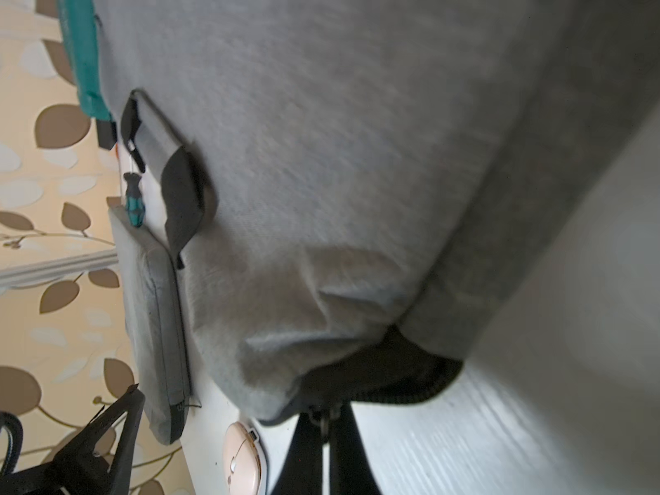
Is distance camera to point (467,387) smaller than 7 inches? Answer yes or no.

yes

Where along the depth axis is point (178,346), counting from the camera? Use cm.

about 40.0 centimetres

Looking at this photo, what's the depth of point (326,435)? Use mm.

about 77 millimetres

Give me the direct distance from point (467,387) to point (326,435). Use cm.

about 5.3 centimetres

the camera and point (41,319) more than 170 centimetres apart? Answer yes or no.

no

